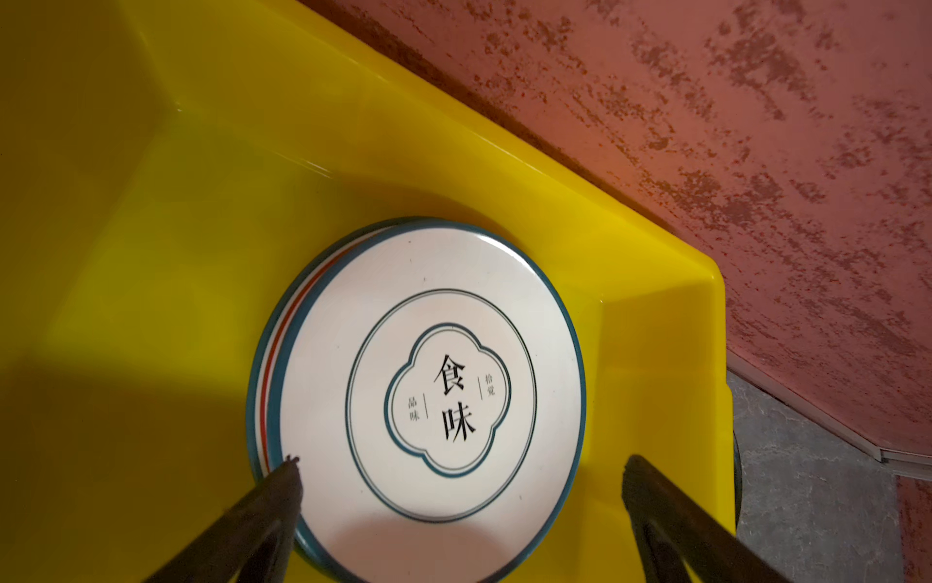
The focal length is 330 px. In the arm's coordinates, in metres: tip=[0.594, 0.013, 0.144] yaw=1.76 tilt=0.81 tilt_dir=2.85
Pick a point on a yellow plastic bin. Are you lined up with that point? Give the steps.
Yellow plastic bin: pixel (211, 134)
Going straight down, the gripper lands at: (385, 432)
Gap right in the image ~ -0.099 m
Gap up in the image ~ 0.151 m
Image right, in the arm's axes = (cos(yaw), sin(yaw)) = (cos(1.76), sin(1.76)) = (-0.188, 0.982)
Image up, in the arm's axes = (-sin(yaw), cos(yaw)) = (-0.982, -0.188)
Move = gap right * image right + gap up * image up = -0.099 * (-0.188, 0.982) + 0.151 * (-0.982, -0.188) = (-0.130, -0.126) m
Goal = tip + move = (0.594, 0.013) + (-0.130, -0.126) = (0.464, -0.113) m
Distance to move = sqrt((-0.130)**2 + (-0.126)**2) = 0.181 m
Lined up (within 0.02 m)? 0.181 >= 0.02, so no
